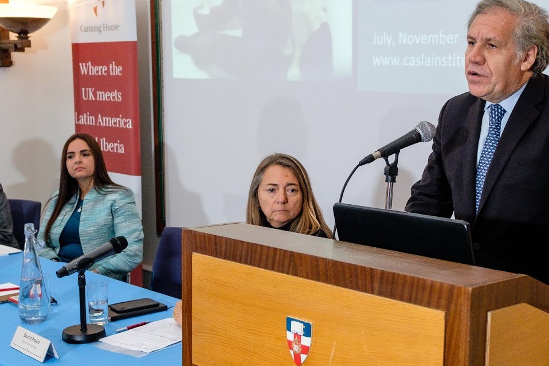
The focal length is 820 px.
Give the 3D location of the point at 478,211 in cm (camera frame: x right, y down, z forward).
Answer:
(55, 8, 217)

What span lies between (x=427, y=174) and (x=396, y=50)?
1.79 metres

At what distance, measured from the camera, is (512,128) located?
84.0 inches

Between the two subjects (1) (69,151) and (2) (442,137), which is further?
(1) (69,151)

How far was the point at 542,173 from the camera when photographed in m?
2.08

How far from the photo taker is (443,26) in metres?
3.86

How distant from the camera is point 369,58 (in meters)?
4.24

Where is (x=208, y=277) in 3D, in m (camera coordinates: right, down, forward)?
(-0.12, 0.17, 1.50)

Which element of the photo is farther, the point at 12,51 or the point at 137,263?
the point at 12,51

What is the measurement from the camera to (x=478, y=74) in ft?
7.04

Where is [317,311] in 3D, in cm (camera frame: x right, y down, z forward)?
(7, 20, 127)

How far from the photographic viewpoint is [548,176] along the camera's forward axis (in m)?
2.08

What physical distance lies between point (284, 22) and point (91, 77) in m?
1.86

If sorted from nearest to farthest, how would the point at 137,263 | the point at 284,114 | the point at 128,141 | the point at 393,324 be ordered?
1. the point at 393,324
2. the point at 137,263
3. the point at 284,114
4. the point at 128,141

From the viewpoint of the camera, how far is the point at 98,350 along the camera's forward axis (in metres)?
2.39

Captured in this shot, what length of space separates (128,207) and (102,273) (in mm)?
386

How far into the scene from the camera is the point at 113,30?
571cm

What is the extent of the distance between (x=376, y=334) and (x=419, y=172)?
2.93 metres

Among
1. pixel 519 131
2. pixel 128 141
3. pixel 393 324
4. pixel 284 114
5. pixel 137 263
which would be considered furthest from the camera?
pixel 128 141

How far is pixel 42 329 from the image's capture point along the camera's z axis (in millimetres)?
2602

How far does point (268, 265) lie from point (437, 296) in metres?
0.36

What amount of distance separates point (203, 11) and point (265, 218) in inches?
98.6
